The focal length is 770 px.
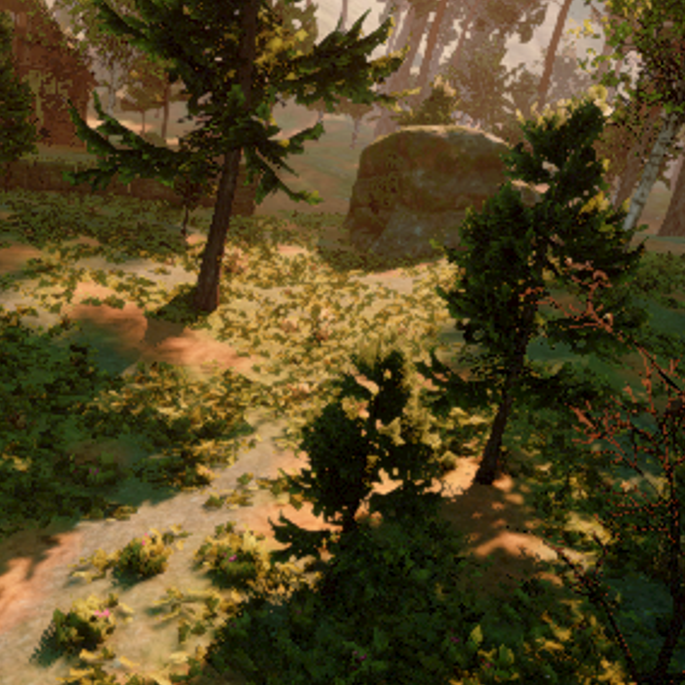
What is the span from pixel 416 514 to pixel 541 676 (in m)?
2.19

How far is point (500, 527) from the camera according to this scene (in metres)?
11.9

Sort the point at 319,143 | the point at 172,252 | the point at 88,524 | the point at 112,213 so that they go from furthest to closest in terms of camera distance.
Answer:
the point at 319,143 → the point at 112,213 → the point at 172,252 → the point at 88,524

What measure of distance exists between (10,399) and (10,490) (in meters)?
2.89

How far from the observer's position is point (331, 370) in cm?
1784

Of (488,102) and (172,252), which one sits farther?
(488,102)

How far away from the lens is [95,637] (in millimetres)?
8716

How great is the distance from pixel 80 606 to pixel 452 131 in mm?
22982

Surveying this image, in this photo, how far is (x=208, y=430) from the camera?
14861mm

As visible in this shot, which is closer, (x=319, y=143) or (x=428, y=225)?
(x=428, y=225)

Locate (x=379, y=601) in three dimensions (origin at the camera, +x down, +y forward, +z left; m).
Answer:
(3.27, 9.99, -0.42)

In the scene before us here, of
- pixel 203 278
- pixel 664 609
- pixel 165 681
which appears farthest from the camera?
pixel 203 278

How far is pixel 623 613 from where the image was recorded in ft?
34.4

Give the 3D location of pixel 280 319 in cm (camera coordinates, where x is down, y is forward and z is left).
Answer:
(-63, 2053, 173)

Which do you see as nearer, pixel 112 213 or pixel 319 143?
pixel 112 213

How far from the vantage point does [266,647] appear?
8884mm

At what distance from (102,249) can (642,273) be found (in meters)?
16.6

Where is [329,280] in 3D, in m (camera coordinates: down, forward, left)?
(-1.91, 23.66, 0.51)

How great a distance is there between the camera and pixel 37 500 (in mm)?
12078

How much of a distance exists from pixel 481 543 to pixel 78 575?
18.7ft

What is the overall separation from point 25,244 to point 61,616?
15.0m

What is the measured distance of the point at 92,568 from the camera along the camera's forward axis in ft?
33.9

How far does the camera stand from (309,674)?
8659mm
